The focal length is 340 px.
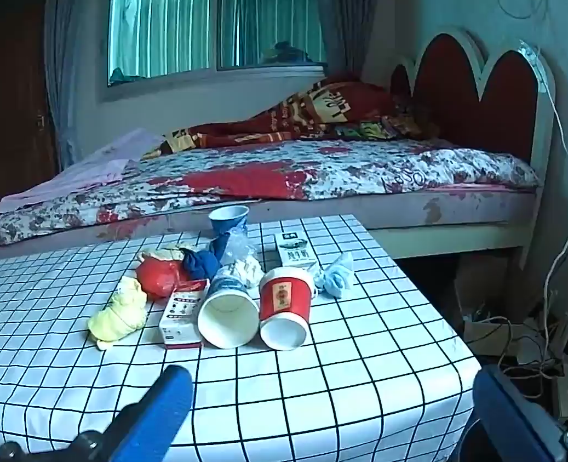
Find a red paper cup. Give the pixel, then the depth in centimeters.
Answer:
[285,308], 35.5 centimeters

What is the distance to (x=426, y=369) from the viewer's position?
304mm

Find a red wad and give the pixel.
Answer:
(161, 275)

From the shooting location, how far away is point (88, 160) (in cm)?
151.3

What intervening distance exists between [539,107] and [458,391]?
3.402 feet

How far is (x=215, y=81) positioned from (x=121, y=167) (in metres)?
1.066

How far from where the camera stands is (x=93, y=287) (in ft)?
1.787

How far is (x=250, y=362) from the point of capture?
1.151ft

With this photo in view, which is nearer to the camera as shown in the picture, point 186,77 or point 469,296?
point 469,296

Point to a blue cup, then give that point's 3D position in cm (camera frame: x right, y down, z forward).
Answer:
(228, 218), at (-10.8, -2.5, 65.3)

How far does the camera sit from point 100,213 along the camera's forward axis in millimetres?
779

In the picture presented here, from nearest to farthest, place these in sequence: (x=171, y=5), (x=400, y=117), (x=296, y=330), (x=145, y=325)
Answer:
(x=296, y=330)
(x=145, y=325)
(x=400, y=117)
(x=171, y=5)

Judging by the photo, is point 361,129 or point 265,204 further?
point 361,129

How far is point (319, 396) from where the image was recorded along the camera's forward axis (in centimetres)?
29.0

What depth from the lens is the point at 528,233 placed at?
0.948 metres

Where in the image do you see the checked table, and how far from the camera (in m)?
[285, 420], 0.274 m

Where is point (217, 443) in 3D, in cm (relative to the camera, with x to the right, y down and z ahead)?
(-6.8, 19.1, 26.1)

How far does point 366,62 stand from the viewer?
2024mm

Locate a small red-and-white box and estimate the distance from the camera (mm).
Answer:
(182, 316), 389 mm

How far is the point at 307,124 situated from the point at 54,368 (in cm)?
151.9

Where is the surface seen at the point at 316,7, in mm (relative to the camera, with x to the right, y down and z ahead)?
(176, -1661, 2073)

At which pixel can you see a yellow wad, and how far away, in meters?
[120, 316], 0.392 meters

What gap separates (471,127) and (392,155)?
535 millimetres
